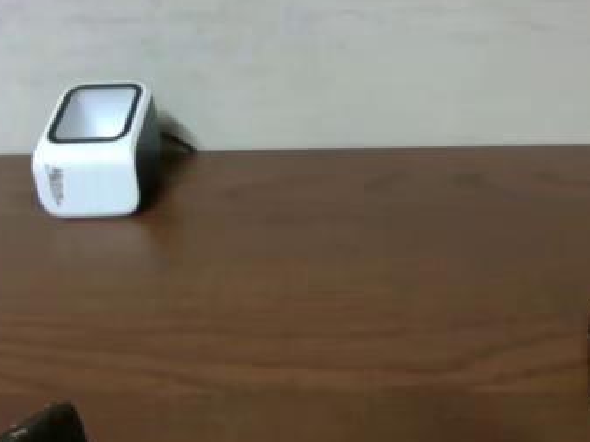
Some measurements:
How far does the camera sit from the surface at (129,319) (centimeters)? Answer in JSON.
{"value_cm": 39.6}
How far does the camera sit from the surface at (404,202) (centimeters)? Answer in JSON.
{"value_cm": 50.7}
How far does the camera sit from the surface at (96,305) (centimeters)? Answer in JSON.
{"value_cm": 41.3}
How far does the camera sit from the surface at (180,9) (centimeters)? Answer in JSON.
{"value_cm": 57.5}
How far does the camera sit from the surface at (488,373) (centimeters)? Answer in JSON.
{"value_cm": 32.0}
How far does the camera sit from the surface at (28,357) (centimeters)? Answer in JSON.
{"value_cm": 37.2}
